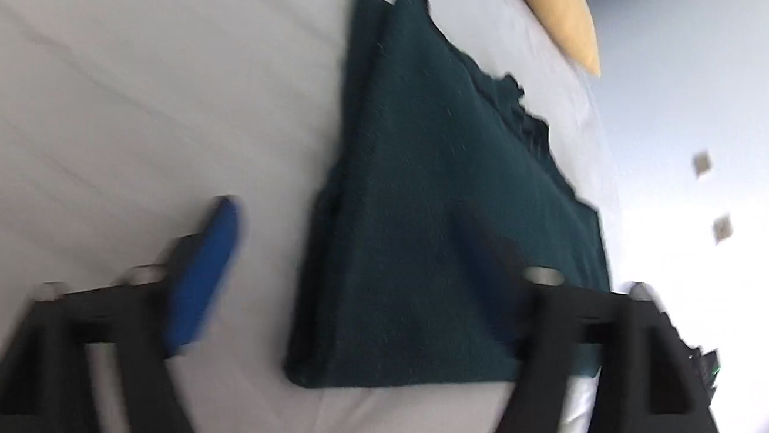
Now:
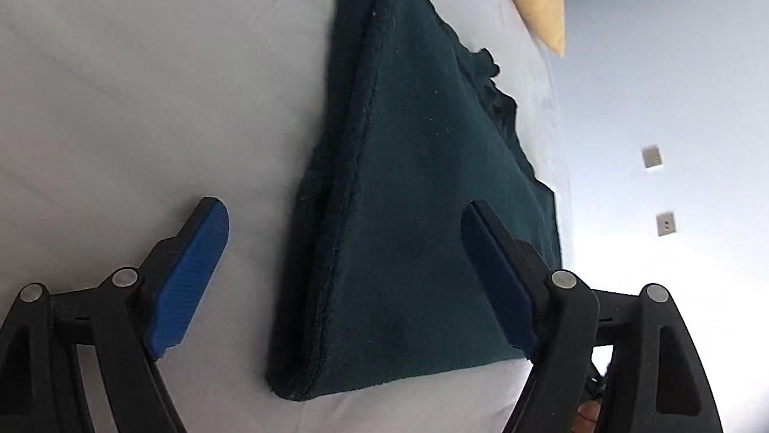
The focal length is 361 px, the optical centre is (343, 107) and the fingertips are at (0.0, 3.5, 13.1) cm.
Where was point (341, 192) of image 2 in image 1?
[355, 199]
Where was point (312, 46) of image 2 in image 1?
[327, 77]
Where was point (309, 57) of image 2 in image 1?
[324, 87]
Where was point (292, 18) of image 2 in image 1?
[305, 55]
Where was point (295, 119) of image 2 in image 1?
[313, 138]
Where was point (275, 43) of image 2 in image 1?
[291, 76]
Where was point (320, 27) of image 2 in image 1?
[334, 62]
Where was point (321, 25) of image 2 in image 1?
[334, 60]
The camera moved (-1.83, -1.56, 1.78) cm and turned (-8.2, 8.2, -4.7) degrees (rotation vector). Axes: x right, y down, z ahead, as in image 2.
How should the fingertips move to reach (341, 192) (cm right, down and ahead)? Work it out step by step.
Same point in image 1: (355, 199)
Lens distortion: small
Corrected for the turn = (355, 199) rotated by (8.2, -8.2, 4.7) degrees = (298, 145)
Shift in y = 145 - 192 = -47 px
Pixels from centre = 145 - 107 = 38 px
Depth = (focal length × move down - pixels from centre × move ahead) / shift = (361 × (-1.56) - 38 × 1.78) / (-47) = (-563.16 - 67.64) / (-47) = -630.8 / (-47) = 13.4 cm
Right of the camera = (x - centre x) × depth / focal length = (341 - 343) × 13.4 / 361 = -0.1 cm
Down from the camera = (y - centre y) × depth / focal length = (192 - 107) × 13.4 / 361 = 3.2 cm
Offset = (right, down, depth) - fingertips = (-0.1, 3.2, 13.4) - (0.0, 3.5, 13.1) = (-0.1, -0.3, 0.3) cm
If I closed now, would that point be between the fingertips? yes
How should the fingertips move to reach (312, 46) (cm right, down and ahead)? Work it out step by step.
Same point in image 1: (327, 77)
Lens distortion: small
Corrected for the turn = (327, 77) rotated by (8.2, -8.2, 4.7) degrees = (278, 20)
Shift in x = 278 - 312 = -34 px
Pixels from centre = 278 - 343 = -65 px
Depth = (focal length × move right - pixels from centre × move ahead) / shift = (361 × (-1.83) - (-65) × 1.78) / (-34) = (-660.63 - (-115.7)) / (-34) = -544.93 / (-34) = 16.0 cm
Right of the camera = (x - centre x) × depth / focal length = (312 - 343) × 16.0 / 361 = -1.4 cm
Down from the camera = (y - centre y) × depth / focal length = (46 - 107) × 16.0 / 361 = -2.7 cm
Offset = (right, down, depth) - fingertips = (-1.4, -2.7, 16.0) - (0.0, 3.5, 13.1) = (-1.4, -6.2, 2.9) cm
If I closed now, would that point be between the fingertips? no
